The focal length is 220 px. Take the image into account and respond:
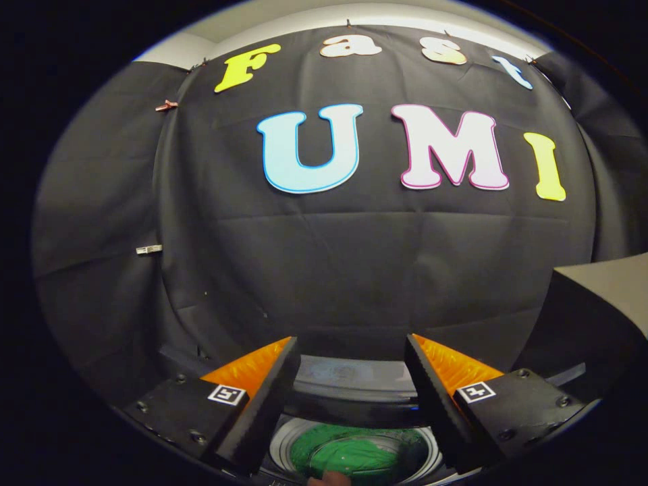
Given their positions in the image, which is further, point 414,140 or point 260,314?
point 260,314

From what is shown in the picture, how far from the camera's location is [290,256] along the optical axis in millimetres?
214

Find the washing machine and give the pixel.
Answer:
(349, 382)

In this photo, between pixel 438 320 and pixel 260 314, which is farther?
pixel 260 314

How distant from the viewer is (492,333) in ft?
0.593

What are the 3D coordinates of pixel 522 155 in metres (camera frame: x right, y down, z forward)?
(0.211, -0.117, 0.149)

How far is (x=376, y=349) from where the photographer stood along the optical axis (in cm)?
20.7

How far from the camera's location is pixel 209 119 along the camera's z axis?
0.216 m

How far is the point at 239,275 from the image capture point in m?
0.227

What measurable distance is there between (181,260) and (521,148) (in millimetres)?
425

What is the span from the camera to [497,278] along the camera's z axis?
17.5 centimetres

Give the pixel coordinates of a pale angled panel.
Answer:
[618,291]

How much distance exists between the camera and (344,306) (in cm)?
21.0

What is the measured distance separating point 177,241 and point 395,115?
0.291 m

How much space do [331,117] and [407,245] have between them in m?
0.166

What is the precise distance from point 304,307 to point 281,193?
0.132 metres

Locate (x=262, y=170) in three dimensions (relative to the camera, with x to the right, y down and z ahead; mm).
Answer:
(-65, -84, 209)

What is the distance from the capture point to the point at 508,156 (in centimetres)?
15.5
